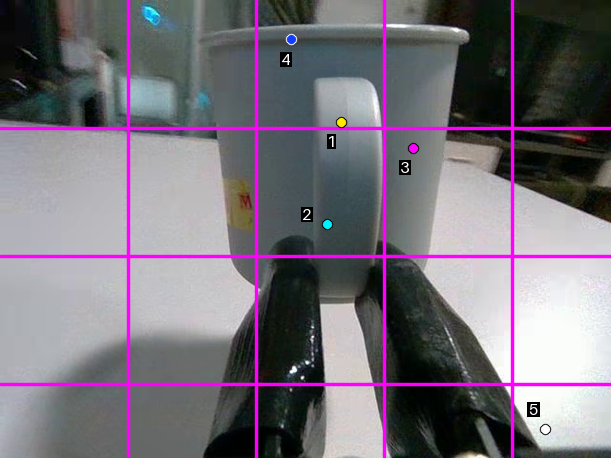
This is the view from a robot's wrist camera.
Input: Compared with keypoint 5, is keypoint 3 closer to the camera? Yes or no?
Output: yes
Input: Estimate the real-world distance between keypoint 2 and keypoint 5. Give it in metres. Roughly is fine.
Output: about 0.21 m
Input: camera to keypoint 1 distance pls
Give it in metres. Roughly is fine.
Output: about 0.08 m
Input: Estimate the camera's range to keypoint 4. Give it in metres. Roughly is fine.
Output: about 0.10 m
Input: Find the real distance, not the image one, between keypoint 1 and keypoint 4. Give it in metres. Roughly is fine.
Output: about 0.03 m
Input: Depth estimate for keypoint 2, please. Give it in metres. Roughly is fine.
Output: about 0.08 m
